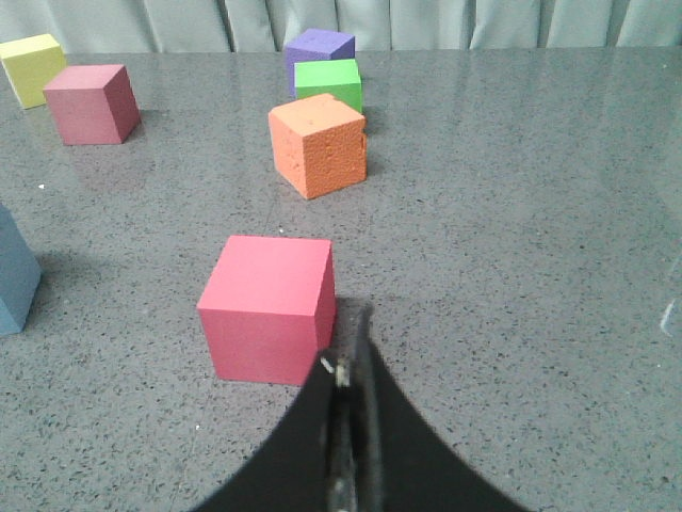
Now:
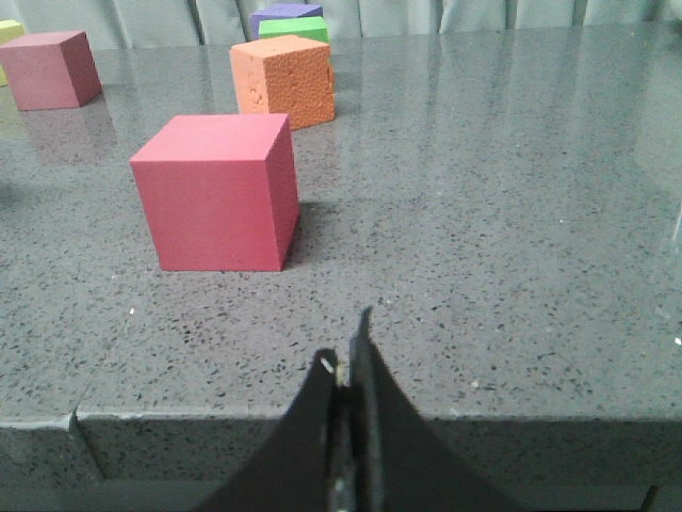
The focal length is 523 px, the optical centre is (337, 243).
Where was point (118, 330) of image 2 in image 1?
[187, 449]
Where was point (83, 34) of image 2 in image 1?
[123, 70]
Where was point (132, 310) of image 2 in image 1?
[197, 427]
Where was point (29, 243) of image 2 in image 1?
[98, 334]
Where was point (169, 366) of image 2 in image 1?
hidden
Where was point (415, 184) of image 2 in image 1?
[440, 279]
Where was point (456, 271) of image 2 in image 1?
[475, 400]
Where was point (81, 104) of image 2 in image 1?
[123, 140]
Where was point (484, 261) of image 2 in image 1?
[500, 389]
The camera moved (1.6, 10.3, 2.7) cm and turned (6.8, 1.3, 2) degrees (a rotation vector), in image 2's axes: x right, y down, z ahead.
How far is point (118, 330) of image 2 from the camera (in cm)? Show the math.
In image 1: (187, 449)
Lens distortion: small
With the camera's turn undone = (187, 449) rotated by (-6.8, -1.3, -2) degrees = (174, 532)
Shift in y = 532 - 330 = 202 px
Pixels from centre = 532 - 243 = 289 px
Depth = (focal length × move down - pixels from centre × move ahead) / shift = (523 × 10.3 - 289 × 2.7) / 202 = (5386.9 - 780.3) / 202 = 4606.6 / 202 = 22.8 cm
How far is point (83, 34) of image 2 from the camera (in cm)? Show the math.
In image 1: (123, 70)
Lens distortion: small
With the camera's turn undone = (123, 70) rotated by (-6.8, -1.3, -2) degrees = (111, 143)
Shift in y = 143 - 34 = 109 px
Pixels from centre = 143 - 243 = -100 px
Depth = (focal length × move down - pixels from centre × move ahead) / shift = (523 × 10.3 - (-100) × 2.7) / 109 = (5386.9 - (-270)) / 109 = 5656.9 / 109 = 51.9 cm
